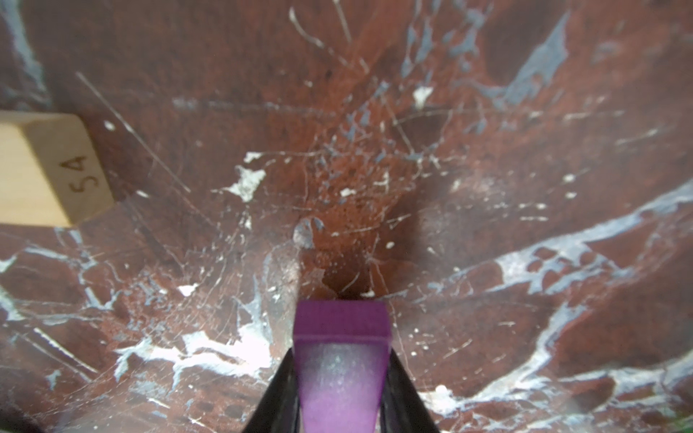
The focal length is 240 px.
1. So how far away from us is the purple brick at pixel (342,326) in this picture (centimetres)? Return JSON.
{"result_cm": 7.4}
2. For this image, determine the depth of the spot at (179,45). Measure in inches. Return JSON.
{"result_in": 2.3}
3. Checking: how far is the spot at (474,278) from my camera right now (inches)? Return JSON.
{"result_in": 3.3}
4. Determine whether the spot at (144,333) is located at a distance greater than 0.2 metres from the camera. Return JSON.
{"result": false}
